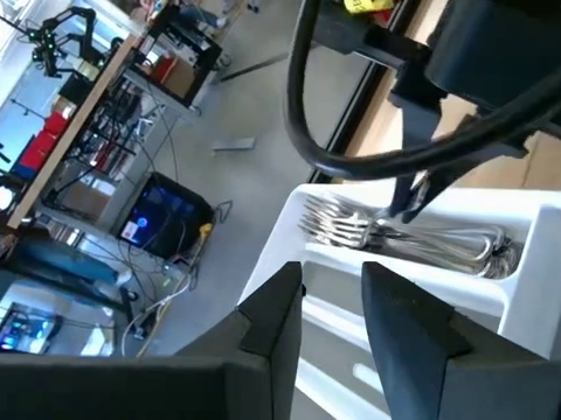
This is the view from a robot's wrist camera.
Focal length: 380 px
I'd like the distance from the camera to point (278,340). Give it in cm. 6.3cm
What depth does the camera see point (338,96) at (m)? 2.289m
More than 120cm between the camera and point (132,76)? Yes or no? yes
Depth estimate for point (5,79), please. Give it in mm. 3268mm
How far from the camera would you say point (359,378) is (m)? 0.282m
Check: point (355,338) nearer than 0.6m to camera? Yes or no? yes
